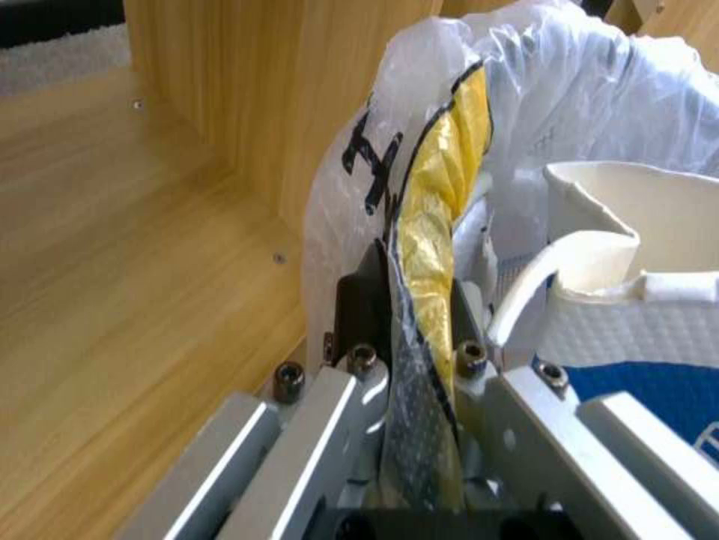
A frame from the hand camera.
1. Taking depth into account, what's the distance between the yellow wrapper @ 438,247 and the crinkly liner bag @ 419,226 (cm)?
0.8 cm
2. What's the as-the-crow-flies distance from the spot at 106,310 to the spot at 514,459?
A) 9.0 cm B) 4.6 cm C) 34.5 cm D) 17.7 cm
C
3. Depth of the yellow wrapper @ 438,247 from the viewer?
A) 24.2 cm B) 5.9 cm C) 11.9 cm
C
4. Guess how far the crinkly liner bag @ 419,226 is from the lens.
A) 11.9 cm B) 32.6 cm C) 19.7 cm
A
5. At what distance from the camera does the spot at 194,245 appear?
A) 13.3 cm B) 26.6 cm C) 37.6 cm D) 18.8 cm
C
